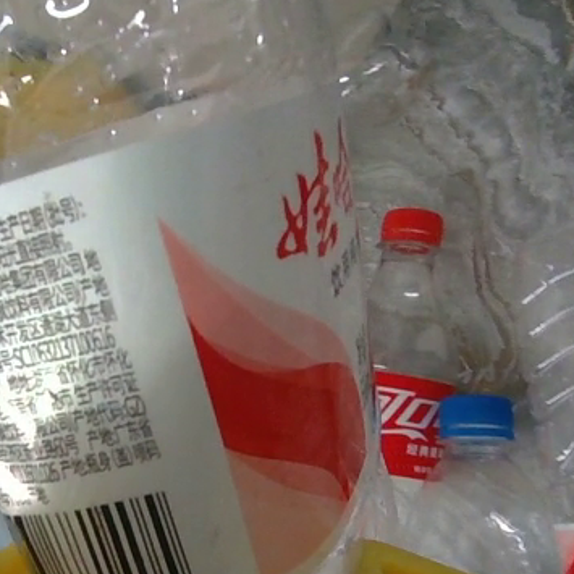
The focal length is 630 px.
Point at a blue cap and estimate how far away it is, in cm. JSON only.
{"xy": [468, 416], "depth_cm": 26.4}
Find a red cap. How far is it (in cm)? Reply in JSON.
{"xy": [406, 223], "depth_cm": 30.9}
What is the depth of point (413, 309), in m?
0.35
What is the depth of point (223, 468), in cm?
6.0
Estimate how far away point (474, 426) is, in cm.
26.2
